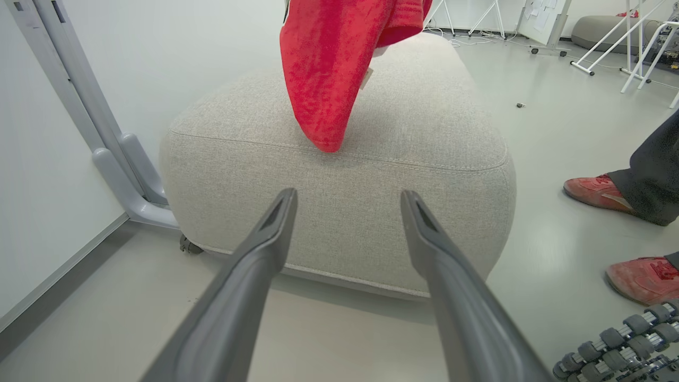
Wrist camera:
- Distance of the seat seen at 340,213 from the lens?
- 344 mm.
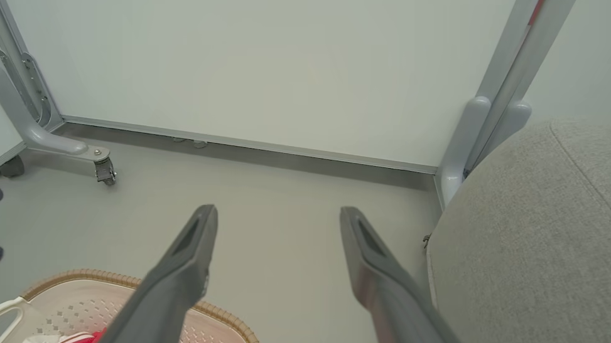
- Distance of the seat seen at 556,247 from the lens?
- 236 mm.
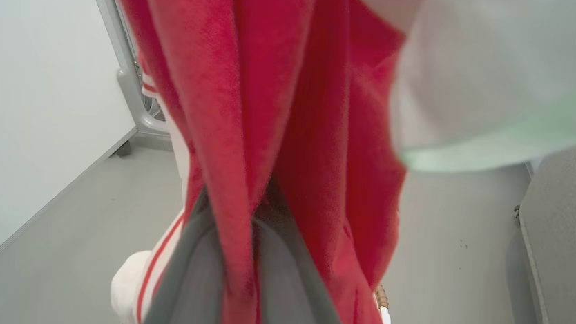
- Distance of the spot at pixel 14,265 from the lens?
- 657 mm.
